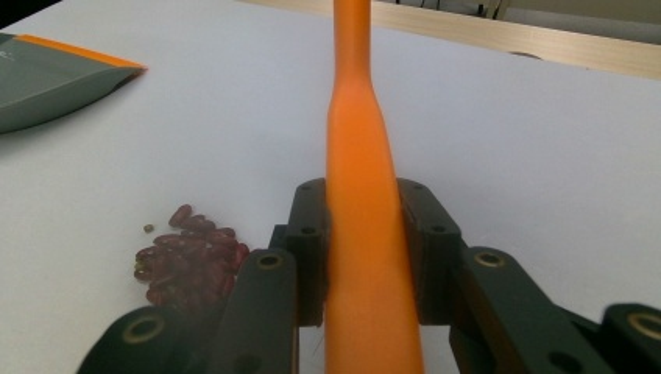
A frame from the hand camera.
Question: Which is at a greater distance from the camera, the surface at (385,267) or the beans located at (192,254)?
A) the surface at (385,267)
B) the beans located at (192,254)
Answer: B

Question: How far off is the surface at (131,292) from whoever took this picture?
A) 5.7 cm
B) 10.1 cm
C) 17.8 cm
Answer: C

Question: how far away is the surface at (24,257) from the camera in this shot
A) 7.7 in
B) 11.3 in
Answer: A

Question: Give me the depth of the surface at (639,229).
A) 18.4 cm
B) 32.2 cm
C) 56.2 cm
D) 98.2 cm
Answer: A

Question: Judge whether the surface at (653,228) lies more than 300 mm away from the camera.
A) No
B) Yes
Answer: A

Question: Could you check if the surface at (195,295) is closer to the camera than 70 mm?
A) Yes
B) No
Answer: B

